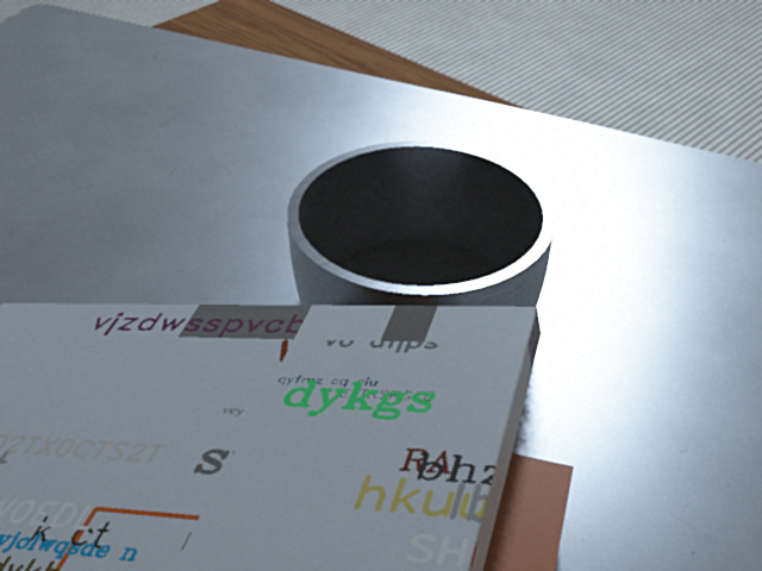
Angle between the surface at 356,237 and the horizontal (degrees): 78
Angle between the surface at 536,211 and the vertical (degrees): 2
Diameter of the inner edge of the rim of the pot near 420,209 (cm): 9.4
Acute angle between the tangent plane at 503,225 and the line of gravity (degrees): 6
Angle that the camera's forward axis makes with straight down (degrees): 51
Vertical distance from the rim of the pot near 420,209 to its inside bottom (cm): 4.6
